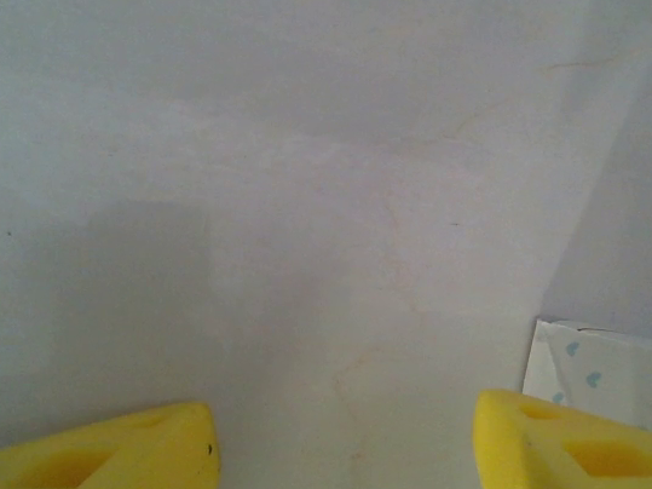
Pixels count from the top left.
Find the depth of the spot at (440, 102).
Around 10.8 centimetres.

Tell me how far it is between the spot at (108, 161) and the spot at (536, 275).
The distance is about 10.0 centimetres.

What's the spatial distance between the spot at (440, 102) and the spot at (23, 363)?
roughly 9.7 centimetres

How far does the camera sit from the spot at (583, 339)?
It's 10.6 centimetres away.

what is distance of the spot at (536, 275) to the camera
It's 11.8 centimetres away.

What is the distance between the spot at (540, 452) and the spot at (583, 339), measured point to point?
4.9 centimetres or so.

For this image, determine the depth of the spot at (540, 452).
I'd estimate 6.7 centimetres.

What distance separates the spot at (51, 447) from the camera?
It's 7.1 centimetres away.

